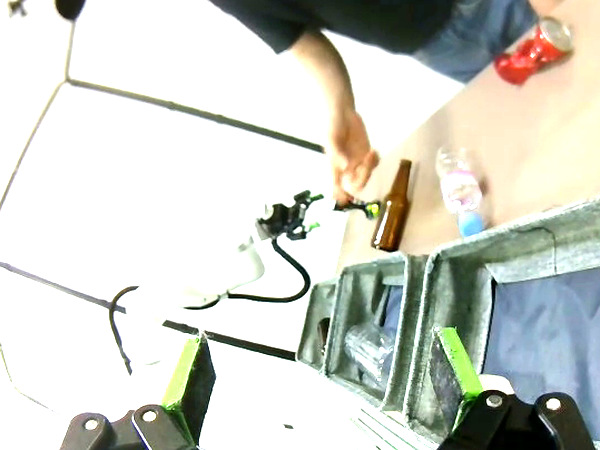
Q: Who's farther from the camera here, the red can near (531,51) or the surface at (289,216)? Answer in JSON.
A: {"result": "surface at (289,216)"}
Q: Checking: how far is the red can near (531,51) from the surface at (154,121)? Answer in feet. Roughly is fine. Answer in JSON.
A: {"result_ft": 5}
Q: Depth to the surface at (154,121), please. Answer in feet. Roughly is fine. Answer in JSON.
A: {"result_ft": 6}
